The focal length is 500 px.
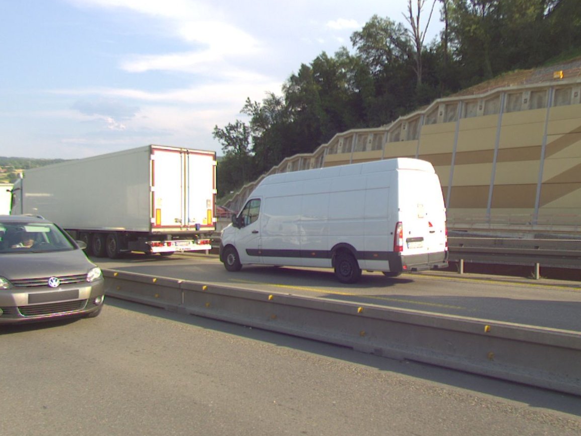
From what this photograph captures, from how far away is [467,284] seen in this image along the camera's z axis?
430 inches

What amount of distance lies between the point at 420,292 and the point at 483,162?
153 ft

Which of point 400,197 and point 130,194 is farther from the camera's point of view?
point 130,194

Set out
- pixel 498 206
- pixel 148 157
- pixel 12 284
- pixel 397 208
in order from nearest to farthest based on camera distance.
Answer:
pixel 12 284
pixel 397 208
pixel 148 157
pixel 498 206

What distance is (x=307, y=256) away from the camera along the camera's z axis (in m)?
12.2

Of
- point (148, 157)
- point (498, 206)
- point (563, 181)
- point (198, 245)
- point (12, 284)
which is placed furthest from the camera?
point (498, 206)

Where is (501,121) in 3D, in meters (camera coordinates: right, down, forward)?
(22.36, -10.00, 51.46)

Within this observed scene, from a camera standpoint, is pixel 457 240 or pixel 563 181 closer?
pixel 457 240

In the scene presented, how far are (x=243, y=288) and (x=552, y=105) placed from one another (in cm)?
4754

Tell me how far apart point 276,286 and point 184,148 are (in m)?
8.65

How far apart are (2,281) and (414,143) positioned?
182 ft

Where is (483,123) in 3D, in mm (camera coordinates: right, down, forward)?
(20992, -9956, 52776)

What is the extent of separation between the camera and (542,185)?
4738 centimetres

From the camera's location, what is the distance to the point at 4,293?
736cm

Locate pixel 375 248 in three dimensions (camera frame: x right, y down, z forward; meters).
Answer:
(1.84, 0.64, 10.67)

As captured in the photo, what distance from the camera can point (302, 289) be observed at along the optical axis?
10.8 metres

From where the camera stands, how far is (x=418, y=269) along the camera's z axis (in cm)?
1023

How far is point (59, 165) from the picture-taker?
23.7 metres

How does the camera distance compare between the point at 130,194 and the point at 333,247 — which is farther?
the point at 130,194

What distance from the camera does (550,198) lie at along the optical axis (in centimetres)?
4678

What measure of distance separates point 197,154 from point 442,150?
142 ft

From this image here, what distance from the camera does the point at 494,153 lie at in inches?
2027

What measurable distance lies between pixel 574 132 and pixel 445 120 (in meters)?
14.9
